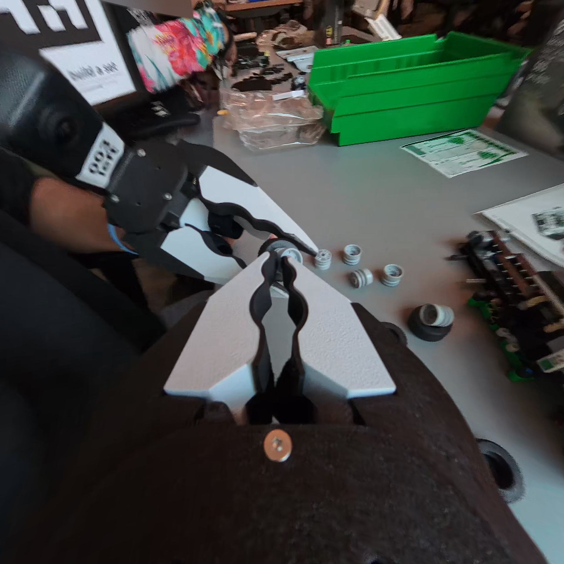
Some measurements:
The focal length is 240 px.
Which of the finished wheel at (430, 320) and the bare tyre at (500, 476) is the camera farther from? The finished wheel lies farther out.
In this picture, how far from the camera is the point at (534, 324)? About 165 mm from the camera.
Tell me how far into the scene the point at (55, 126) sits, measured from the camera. Depth: 116 mm.
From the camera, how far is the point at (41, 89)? Depth: 102 mm.
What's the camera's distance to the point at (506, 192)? Estimated at 314 mm.
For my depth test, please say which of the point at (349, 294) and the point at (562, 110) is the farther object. The point at (562, 110) is farther.
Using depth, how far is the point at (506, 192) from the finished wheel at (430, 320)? It comes to 262 mm.
